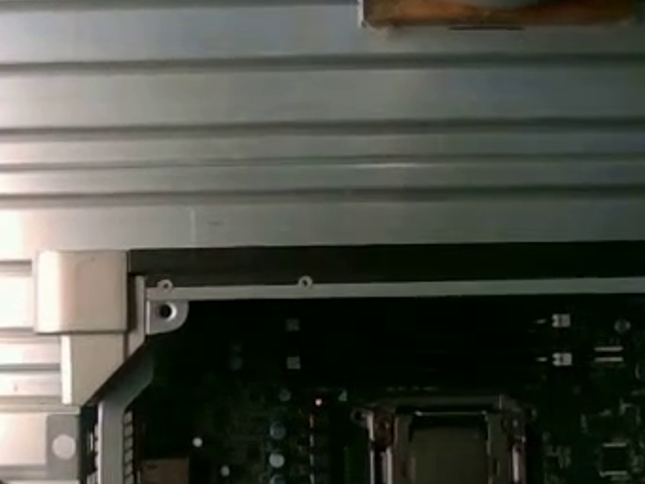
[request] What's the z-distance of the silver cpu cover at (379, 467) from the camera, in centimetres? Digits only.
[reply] 39.7
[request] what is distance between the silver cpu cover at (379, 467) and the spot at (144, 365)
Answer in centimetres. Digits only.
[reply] 17.5
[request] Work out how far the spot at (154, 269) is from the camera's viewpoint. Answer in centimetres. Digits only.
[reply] 26.2
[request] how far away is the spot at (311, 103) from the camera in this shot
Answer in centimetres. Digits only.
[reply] 45.1
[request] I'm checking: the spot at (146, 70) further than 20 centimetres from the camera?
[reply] yep
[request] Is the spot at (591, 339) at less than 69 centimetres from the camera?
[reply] yep
